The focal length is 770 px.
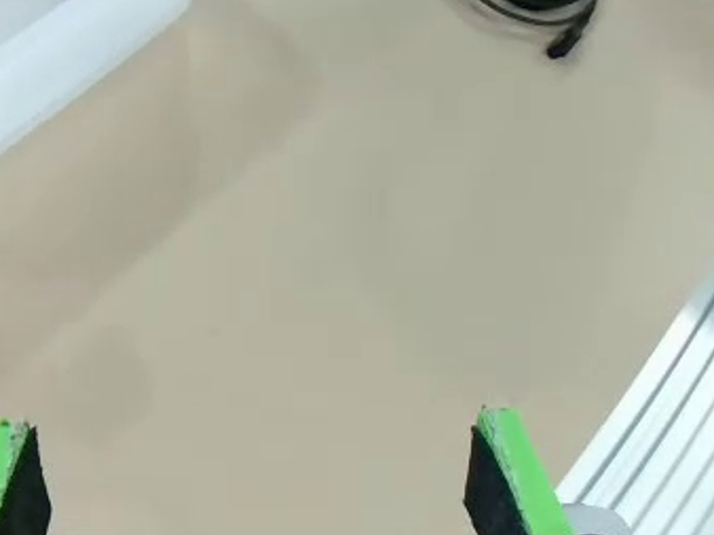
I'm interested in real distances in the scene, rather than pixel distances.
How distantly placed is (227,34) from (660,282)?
0.346 meters

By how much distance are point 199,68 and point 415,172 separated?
0.513 ft

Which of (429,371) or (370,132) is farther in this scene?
(370,132)

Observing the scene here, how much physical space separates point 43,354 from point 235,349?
11.0cm

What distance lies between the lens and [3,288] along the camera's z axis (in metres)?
0.408

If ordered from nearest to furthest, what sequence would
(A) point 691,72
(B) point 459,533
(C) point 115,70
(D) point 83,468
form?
1. (D) point 83,468
2. (B) point 459,533
3. (C) point 115,70
4. (A) point 691,72

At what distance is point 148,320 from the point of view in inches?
16.67

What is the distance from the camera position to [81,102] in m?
0.454

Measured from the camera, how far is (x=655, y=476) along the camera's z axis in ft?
2.069

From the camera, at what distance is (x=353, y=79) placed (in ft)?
1.656

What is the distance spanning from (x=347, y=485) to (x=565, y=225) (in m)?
0.227

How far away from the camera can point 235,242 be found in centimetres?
45.1

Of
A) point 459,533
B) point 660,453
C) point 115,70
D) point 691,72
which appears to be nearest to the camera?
point 459,533

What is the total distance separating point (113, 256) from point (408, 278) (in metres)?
0.179

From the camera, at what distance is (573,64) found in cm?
55.7

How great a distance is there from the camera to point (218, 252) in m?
0.446

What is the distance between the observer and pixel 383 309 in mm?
460

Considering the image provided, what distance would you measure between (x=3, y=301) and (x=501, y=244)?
311 mm

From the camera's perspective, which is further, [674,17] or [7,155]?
[674,17]

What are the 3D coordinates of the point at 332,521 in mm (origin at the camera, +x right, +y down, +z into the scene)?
(-11, 142, 414)

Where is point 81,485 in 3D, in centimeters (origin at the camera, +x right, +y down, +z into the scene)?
(-14.7, 12.0, 38.7)

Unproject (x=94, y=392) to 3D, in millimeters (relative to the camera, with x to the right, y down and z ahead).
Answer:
(-145, 71, 404)

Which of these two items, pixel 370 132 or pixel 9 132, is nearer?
pixel 9 132
